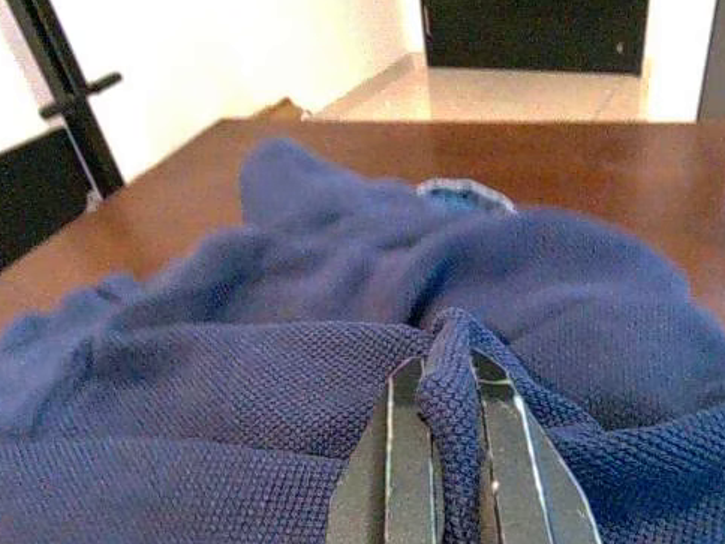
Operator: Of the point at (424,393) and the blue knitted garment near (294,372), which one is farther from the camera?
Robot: The blue knitted garment near (294,372)
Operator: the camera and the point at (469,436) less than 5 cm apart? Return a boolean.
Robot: False
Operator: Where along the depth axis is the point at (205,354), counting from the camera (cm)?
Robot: Roughly 14.9 cm
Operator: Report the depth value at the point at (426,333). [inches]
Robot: Roughly 5.1 in
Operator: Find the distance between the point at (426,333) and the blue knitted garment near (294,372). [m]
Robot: Roughly 0.030 m
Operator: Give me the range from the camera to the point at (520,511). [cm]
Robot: Roughly 7.0 cm
